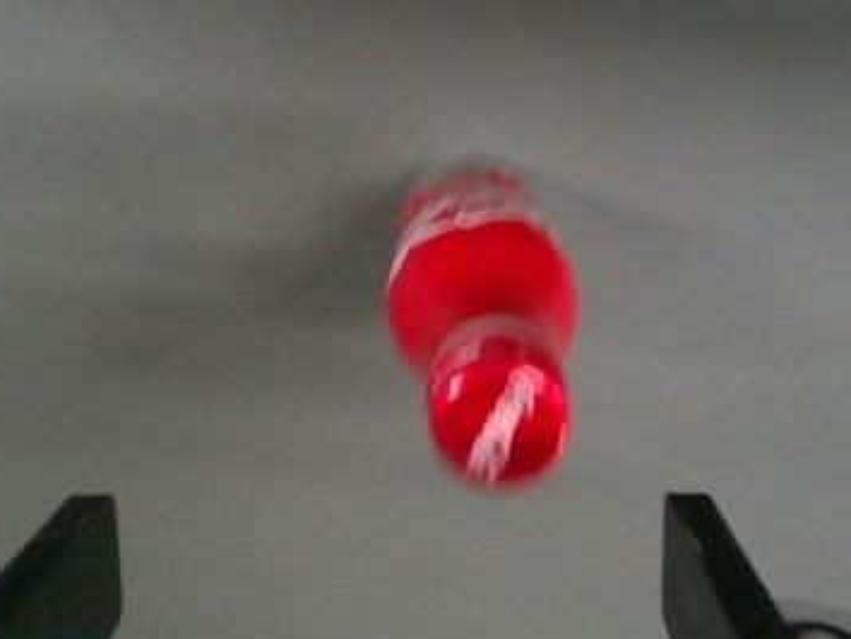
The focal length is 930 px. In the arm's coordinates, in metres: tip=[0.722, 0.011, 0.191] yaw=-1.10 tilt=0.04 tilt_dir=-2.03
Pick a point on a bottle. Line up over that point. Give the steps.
Bottle: pixel (481, 313)
Where the gripper would land: (403, 258)
Error right in the image ≈ 0.021 m
Error up in the image ≈ 0.019 m (measured in the arm's xy plane; from this camera angle, the point appears below the landing spot)
Image right, in the arm's axes = (cos(yaw), sin(yaw)) = (cos(-1.10), sin(-1.10)) = (0.454, -0.891)
Image up, in the arm's axes = (-sin(yaw), cos(yaw)) = (0.891, 0.454)
Move = error right × image right + error up × image up = 0.021 × (0.454, -0.891) + 0.019 × (0.891, 0.454) = (0.026, -0.010) m
New position = tip + move = (0.722, 0.011) + (0.026, -0.010) = (0.748, 0.001) m
Distance to move = √(0.026² + (-0.010)²) = 0.028 m
Lined up before the move (within 0.02 m)? 0.028 ≥ 0.02, so no
